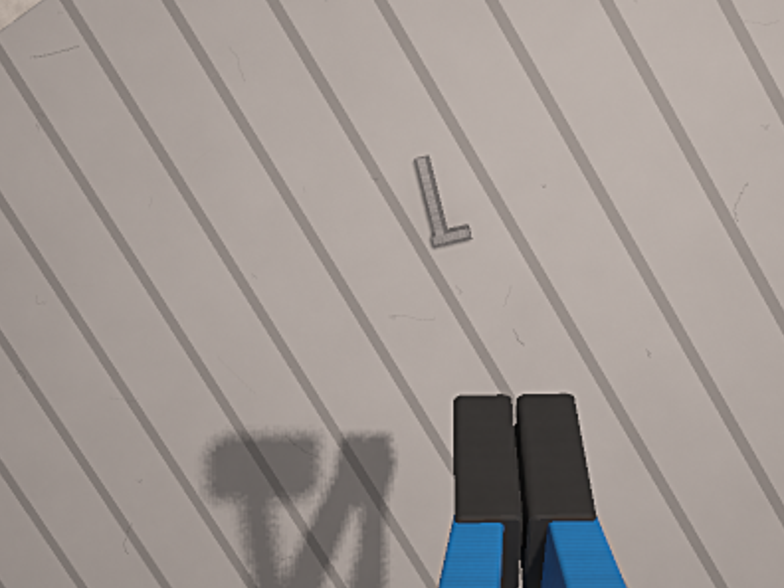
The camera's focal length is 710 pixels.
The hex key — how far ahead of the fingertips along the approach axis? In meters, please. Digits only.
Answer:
0.22
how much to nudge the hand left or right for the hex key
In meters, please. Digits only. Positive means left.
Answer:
0.02
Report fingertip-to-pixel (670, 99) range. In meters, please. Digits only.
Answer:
0.26
